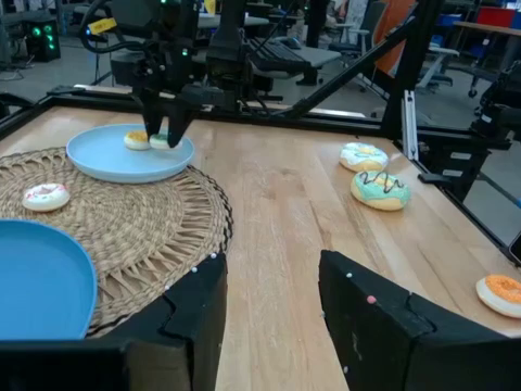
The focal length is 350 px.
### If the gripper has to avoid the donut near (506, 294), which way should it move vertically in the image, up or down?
up

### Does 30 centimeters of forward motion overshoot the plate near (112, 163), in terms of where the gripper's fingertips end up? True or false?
false

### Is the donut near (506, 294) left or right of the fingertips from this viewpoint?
right

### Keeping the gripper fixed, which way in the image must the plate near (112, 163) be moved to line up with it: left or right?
right

